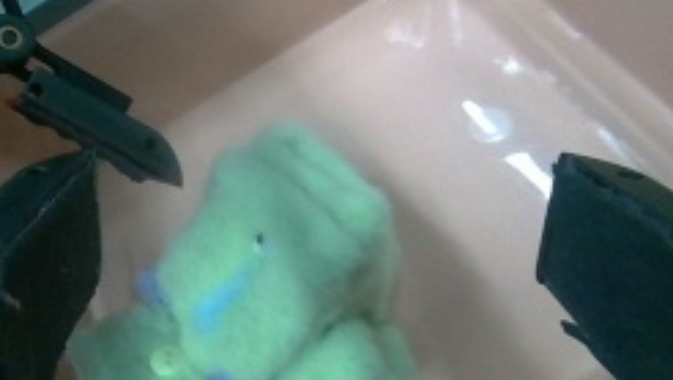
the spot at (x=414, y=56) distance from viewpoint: 25.5 cm.
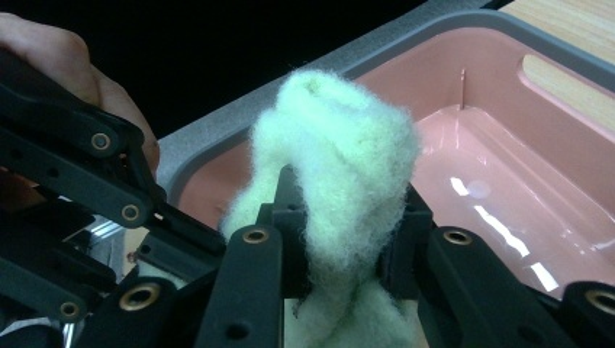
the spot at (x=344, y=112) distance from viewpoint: 7.7 cm.
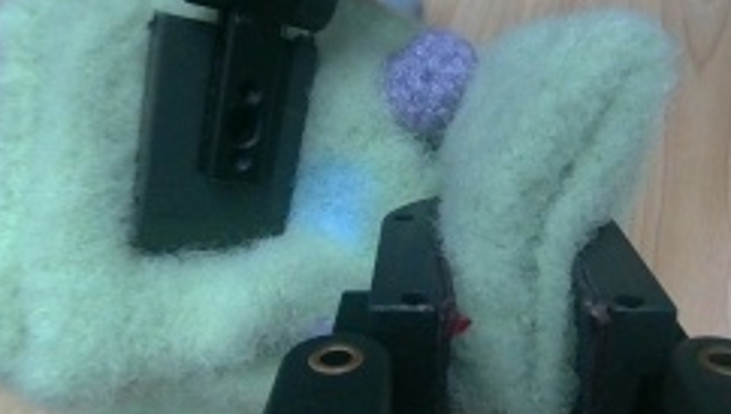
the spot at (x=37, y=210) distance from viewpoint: 10.4 cm.
